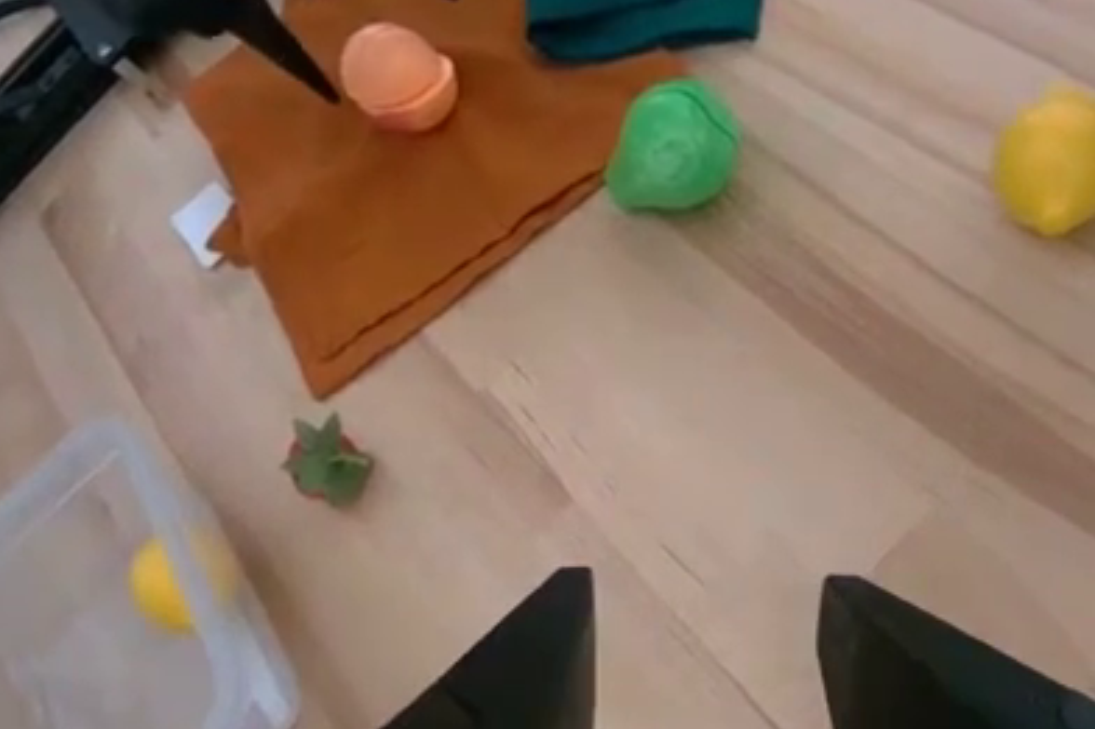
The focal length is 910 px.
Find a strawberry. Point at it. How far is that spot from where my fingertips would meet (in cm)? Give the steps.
Where the fingertips would meet: pixel (694, 614), depth ≈ 10.9 cm
Strawberry: pixel (325, 465), depth ≈ 39.5 cm
Ahead = object depth − fingertip depth = 39.5 − 10.9 = 28.6 cm
Right of the fingertips ≈ -13.3 cm
Down from the fingertips ≈ -1.6 cm
Straight-line distance = √(ahead² + right² + down²) = √(28.6² + (-13.3)² + (-1.6)²) = 31.6 cm
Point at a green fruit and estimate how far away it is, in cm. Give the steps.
Pixel: (674, 157)
Opposite edges: (655, 208), (701, 85)
Apparent size = √((701 − 655)² + (208 − 85)²) = 131 px
True size ≈ 5.1 cm
Depth = focal length × true size / apparent size = 910 × 5.1 / 131 = 35.4 cm
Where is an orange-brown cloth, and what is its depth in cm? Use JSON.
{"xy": [375, 222], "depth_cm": 46.1}
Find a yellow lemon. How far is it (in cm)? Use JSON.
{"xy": [1065, 143], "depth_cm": 30.5}
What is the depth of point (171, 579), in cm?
38.0
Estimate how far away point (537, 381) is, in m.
0.399
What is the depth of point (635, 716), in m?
0.335
